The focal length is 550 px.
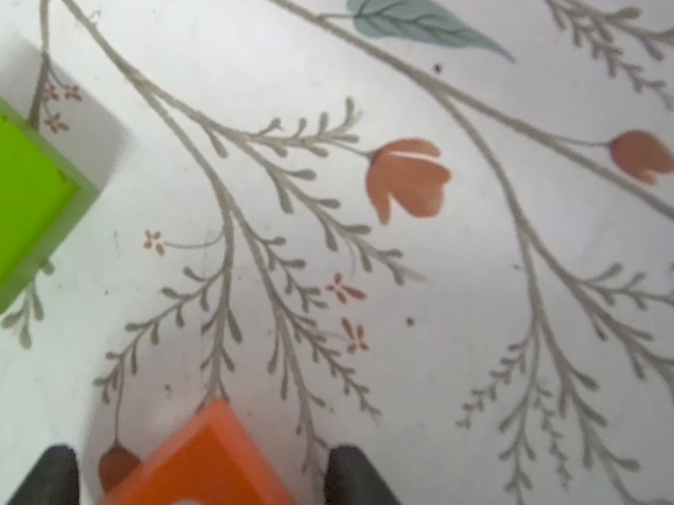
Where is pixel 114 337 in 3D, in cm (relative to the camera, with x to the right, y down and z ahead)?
(-4.3, 1.6, 10.3)

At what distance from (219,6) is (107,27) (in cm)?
2.4

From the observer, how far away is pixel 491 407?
0.112m

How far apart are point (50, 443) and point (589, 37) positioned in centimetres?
12.7

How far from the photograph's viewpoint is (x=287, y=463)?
0.352ft

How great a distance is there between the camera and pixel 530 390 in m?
0.113

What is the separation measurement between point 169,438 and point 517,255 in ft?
0.237

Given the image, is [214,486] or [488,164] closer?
[214,486]

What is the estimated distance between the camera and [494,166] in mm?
113

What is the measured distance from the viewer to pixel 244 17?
106 millimetres

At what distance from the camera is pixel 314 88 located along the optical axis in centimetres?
10.8

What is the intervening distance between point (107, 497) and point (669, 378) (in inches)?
3.93

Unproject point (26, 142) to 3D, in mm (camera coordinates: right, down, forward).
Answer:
(-55, -18, 86)

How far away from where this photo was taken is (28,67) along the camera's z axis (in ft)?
0.328

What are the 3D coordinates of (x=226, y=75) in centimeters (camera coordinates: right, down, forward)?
(-2.2, -3.3, 10.6)

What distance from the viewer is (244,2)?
10.6 cm

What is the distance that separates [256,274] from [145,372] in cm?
2.8

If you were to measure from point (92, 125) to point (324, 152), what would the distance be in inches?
1.86

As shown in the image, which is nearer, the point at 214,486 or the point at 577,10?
the point at 214,486

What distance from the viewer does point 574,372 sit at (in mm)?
114
